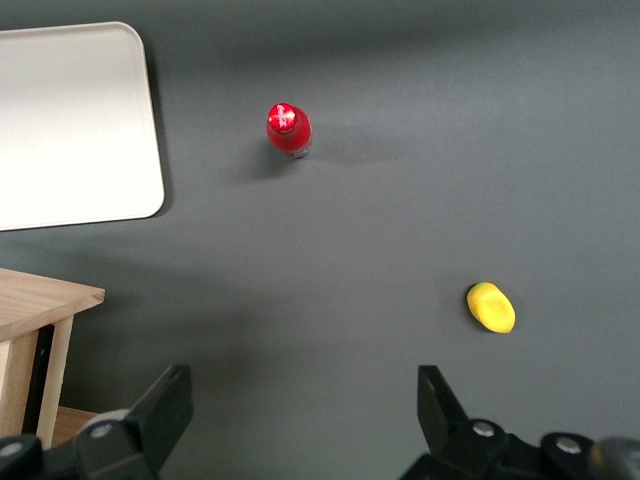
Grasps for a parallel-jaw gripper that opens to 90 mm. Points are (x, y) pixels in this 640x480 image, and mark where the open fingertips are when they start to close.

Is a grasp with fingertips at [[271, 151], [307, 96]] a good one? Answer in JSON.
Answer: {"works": true}

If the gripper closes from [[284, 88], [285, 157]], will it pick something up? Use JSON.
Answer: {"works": true}

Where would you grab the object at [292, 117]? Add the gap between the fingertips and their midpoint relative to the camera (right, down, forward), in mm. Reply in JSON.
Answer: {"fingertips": [[253, 121], [316, 131]], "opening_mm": 68, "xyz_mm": [-42, -122, 414]}

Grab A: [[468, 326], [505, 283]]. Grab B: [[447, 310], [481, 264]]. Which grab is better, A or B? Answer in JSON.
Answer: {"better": "A", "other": "slips"}

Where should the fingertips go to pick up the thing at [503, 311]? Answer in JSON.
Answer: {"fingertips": [[465, 318], [506, 294]]}

